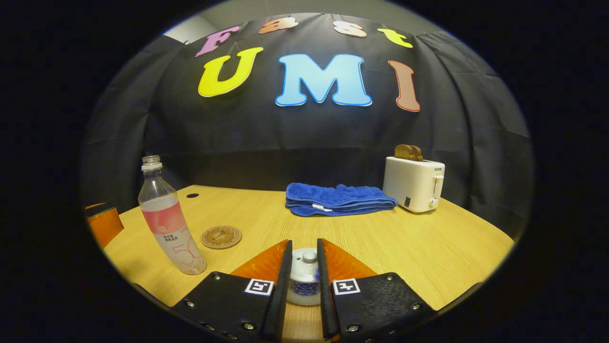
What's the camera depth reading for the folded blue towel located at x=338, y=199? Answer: 46.5 centimetres.
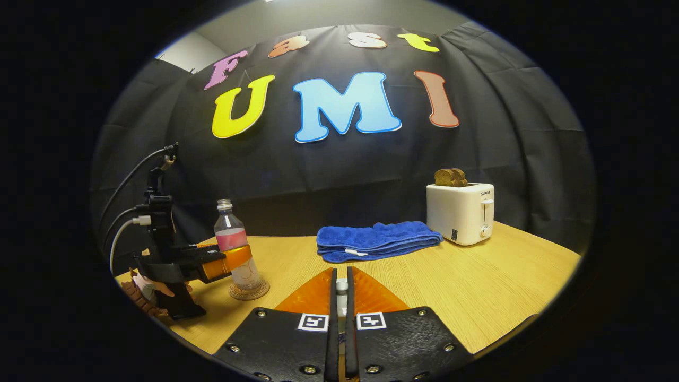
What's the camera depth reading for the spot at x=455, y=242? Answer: 36.2 centimetres.
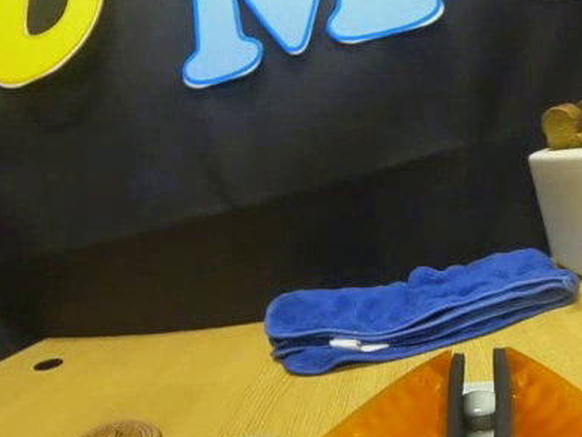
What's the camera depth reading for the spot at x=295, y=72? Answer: 65.9 centimetres.
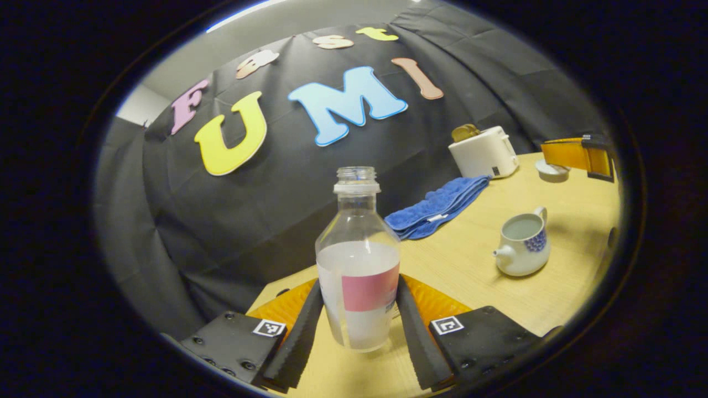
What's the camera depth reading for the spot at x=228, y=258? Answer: 51.5 centimetres.
